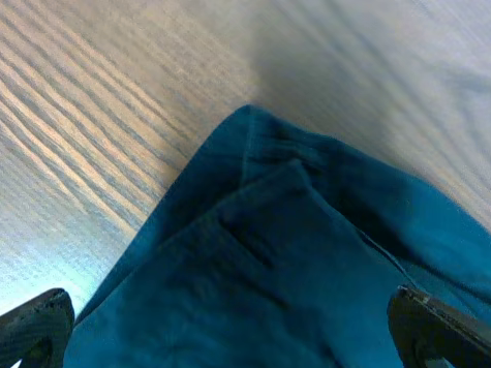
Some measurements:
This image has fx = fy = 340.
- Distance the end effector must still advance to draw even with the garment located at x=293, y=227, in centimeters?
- Approx. 11.6cm.
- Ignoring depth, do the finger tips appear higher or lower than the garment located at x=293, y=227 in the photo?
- Lower.
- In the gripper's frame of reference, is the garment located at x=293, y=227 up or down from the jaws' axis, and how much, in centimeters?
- Down: 4.9cm.
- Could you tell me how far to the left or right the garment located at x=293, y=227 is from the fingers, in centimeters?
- Right: 4.0cm.
